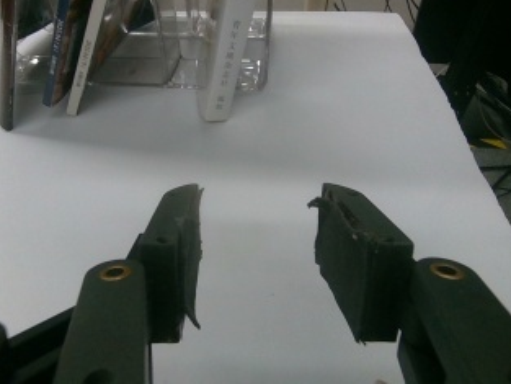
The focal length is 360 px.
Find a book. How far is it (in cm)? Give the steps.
Position in the image: (69, 20)
Opposite edges: (52, 45), (78, 50)
Size in the image = √((78 − 52)² + (50 − 45)²) = 26 px
True size ≈ 1.6 cm
Depth = focal length × true size / size in the image = 360 × 1.6 / 26 = 22.2 cm
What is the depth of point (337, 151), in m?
0.232
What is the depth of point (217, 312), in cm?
15.9
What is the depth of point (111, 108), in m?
0.273
